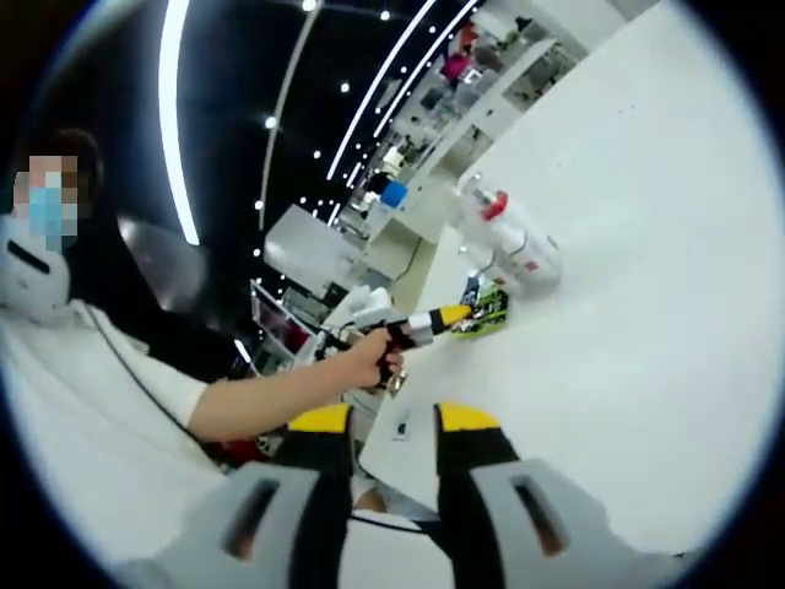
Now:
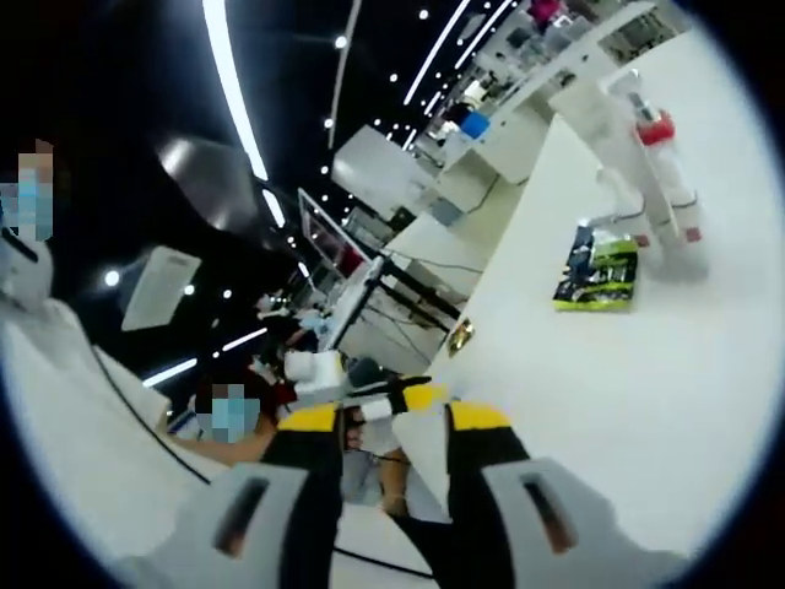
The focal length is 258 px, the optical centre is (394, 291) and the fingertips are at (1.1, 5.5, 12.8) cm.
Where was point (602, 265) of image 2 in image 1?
[485, 303]
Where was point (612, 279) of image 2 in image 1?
[492, 310]
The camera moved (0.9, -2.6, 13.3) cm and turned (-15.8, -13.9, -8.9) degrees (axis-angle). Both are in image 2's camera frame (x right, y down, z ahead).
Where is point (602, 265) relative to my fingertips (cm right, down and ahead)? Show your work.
Same point in image 1: (485, 303)
Lens distortion: too large to triangulate
Estimated depth ~ 22.7 cm
Right of the camera ~ 24.4 cm
Down from the camera ~ -3.0 cm
From the fingertips = (right, down, depth) - fingertips = (24.4, -3.0, 22.7) - (1.1, 5.5, 12.8) = (23.3, -8.5, 9.9) cm
Would the fingertips close on that exact spot? no
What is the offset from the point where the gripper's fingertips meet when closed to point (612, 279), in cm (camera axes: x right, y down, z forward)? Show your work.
Same point in image 1: (492, 310)
Lens distortion: too large to triangulate
Estimated depth ~ 20.4 cm
Right of the camera ~ 23.7 cm
Down from the camera ~ -1.3 cm
From the fingertips = (right, down, depth) - fingertips = (23.7, -1.3, 20.4) - (1.1, 5.5, 12.8) = (22.6, -6.8, 7.6) cm
Would the fingertips close on that exact spot? no
